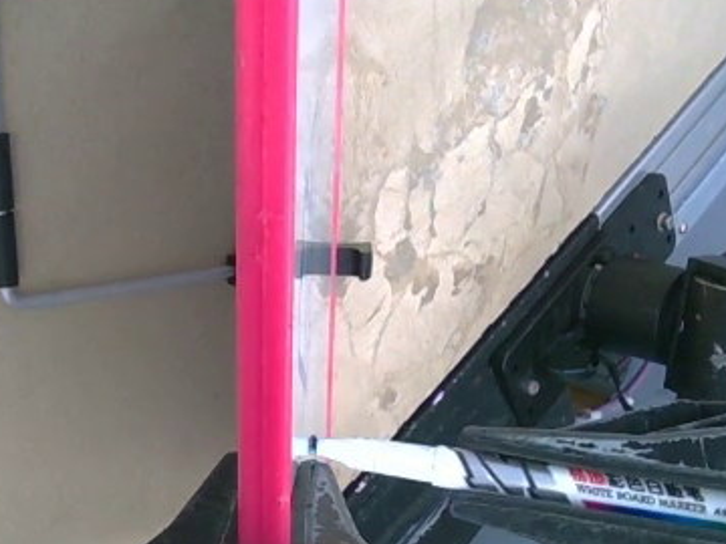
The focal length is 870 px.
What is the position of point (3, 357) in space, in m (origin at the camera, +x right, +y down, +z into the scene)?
(-0.132, 0.031, 0.310)

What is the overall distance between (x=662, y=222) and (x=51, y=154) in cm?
46.4

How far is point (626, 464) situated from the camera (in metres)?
0.19

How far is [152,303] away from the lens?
1.152 feet

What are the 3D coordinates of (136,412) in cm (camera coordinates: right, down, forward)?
(-9.5, 5.9, 35.6)

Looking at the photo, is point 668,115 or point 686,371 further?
point 668,115

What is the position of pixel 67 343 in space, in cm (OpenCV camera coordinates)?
(-11.4, 2.8, 32.7)

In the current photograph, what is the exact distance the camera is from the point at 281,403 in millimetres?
96

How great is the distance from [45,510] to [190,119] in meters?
0.17

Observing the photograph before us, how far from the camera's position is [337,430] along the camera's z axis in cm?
45.0

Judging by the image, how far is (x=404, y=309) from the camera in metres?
0.47

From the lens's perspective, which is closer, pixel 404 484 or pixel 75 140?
pixel 75 140

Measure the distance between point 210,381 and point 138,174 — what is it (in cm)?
10.0

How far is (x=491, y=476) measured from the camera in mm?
202

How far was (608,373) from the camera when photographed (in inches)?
23.30

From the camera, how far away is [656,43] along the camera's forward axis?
1.956 ft

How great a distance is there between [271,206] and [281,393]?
0.02 m

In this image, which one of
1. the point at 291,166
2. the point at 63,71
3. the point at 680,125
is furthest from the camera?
the point at 680,125

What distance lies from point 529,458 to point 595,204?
410 mm

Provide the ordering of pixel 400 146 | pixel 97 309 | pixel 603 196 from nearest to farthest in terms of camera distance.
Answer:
pixel 97 309, pixel 400 146, pixel 603 196

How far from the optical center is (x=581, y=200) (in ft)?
1.87

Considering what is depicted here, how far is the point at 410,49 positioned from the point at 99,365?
0.21 m

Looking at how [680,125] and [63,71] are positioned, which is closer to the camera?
[63,71]
